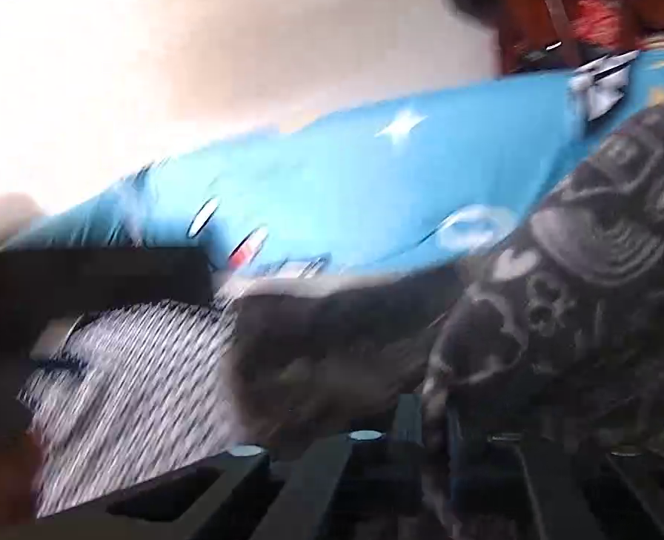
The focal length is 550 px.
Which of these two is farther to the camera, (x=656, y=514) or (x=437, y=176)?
(x=437, y=176)

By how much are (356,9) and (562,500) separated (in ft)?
5.448

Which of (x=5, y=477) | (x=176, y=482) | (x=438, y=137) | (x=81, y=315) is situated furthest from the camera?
(x=438, y=137)

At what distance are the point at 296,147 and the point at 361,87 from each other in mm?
979

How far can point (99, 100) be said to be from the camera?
3.794ft

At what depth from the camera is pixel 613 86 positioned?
15.82 inches

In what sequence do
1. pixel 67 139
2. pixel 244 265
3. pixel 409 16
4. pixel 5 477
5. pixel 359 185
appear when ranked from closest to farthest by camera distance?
pixel 5 477 < pixel 359 185 < pixel 244 265 < pixel 67 139 < pixel 409 16

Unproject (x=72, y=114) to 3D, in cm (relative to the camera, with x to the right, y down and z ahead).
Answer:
(-59.6, -34.4, 112.6)

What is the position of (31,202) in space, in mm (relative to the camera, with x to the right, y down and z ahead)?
(-669, -146, 1091)

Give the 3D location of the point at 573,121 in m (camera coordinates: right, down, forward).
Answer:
(0.201, -0.128, 0.425)

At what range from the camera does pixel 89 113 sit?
1148mm

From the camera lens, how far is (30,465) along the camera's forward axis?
0.498 ft

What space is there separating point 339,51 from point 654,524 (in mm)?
1582

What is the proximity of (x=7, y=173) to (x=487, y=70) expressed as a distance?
157.9 centimetres

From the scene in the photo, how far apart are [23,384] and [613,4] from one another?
5.931 ft

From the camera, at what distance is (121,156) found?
119.8 cm

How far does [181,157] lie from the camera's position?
828 millimetres

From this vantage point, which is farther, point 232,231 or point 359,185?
point 232,231

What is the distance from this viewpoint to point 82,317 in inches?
7.04

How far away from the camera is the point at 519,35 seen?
1670mm

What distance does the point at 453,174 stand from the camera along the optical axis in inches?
20.27

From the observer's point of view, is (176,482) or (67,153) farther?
(67,153)

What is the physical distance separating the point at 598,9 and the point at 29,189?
166.7cm
